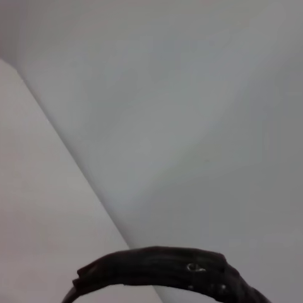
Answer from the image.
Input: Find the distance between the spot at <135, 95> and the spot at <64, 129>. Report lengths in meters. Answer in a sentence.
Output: Measured in 3D, the distance from the spot at <135, 95> to the spot at <64, 129> is 0.157 metres.
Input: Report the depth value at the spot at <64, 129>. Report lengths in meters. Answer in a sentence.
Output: The camera sees the spot at <64, 129> at a depth of 0.671 metres.
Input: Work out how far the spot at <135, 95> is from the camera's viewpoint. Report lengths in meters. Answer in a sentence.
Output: Relative to the camera, the spot at <135, 95> sits at a depth of 0.593 metres.
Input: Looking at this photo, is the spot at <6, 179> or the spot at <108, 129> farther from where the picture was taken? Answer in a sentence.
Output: In this photo, of the spot at <6, 179> and the spot at <108, 129>, the more distant one is the spot at <108, 129>.
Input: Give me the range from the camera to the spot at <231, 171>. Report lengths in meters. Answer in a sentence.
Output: The distance between the lens and the spot at <231, 171> is 0.480 metres.
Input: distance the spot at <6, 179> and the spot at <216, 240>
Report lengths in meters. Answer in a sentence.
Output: Measured point to point, the spot at <6, 179> and the spot at <216, 240> are 0.266 metres apart.
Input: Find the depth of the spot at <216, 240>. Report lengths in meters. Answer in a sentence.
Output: From the lens, the spot at <216, 240> is about 0.476 metres away.
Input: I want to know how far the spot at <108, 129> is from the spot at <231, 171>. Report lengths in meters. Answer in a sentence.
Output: The spot at <231, 171> lies at a distance from the spot at <108, 129> of about 0.225 metres.
